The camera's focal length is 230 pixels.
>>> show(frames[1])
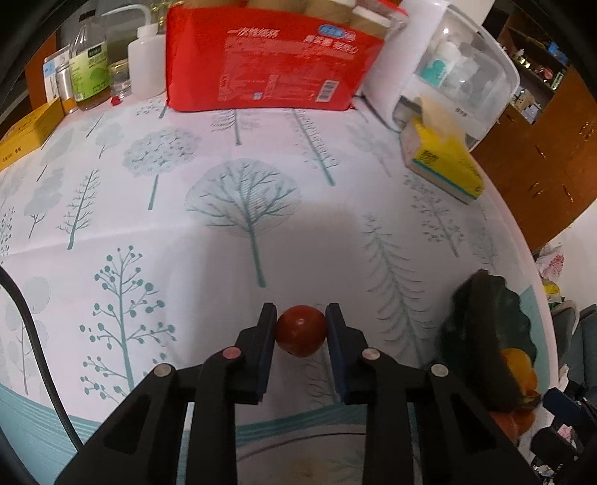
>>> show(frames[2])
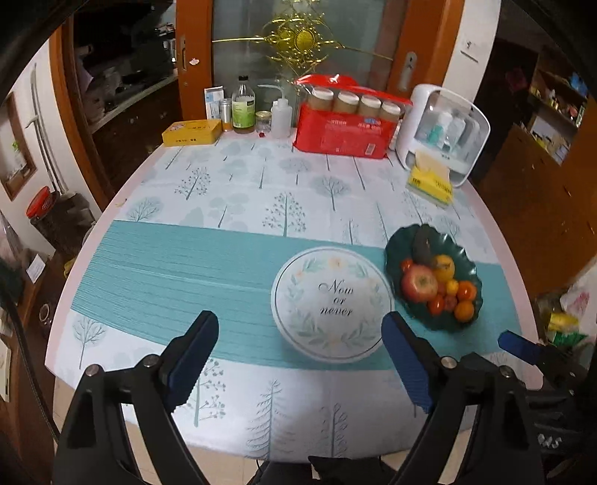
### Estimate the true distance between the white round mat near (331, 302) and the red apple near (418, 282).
14 cm.

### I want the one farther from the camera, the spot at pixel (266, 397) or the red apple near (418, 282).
The red apple near (418, 282).

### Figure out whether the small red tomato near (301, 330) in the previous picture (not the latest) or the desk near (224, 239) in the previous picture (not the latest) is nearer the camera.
The small red tomato.

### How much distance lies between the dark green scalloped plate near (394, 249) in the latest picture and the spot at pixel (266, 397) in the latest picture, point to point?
34 cm.

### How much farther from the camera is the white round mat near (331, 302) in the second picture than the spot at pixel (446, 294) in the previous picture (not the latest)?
16 cm.

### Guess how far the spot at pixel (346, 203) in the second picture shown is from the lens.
50 cm.

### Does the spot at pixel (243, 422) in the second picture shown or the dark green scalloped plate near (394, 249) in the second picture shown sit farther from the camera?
The dark green scalloped plate near (394, 249) in the second picture shown.

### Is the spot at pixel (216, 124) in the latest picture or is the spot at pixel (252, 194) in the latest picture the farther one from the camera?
The spot at pixel (216, 124) in the latest picture.

